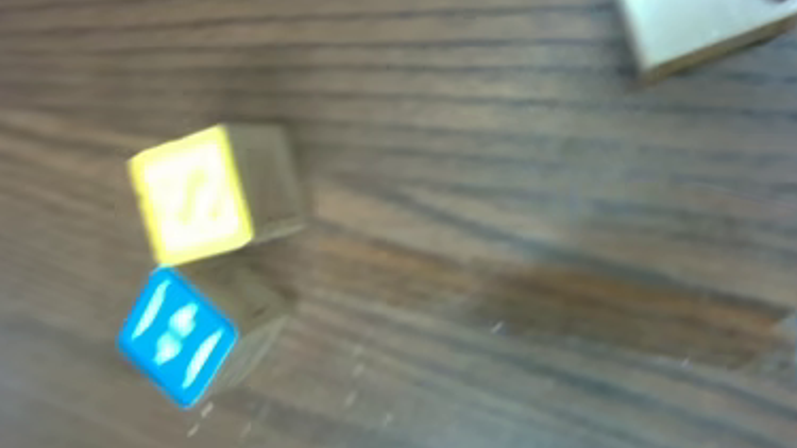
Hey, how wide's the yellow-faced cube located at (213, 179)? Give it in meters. about 0.030 meters
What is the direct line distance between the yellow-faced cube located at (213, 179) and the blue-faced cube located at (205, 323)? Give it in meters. about 0.039 meters
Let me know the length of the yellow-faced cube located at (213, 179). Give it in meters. about 0.042 meters
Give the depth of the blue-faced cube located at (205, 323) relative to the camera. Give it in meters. about 0.184 meters
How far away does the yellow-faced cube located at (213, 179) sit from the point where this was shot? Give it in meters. about 0.173 meters
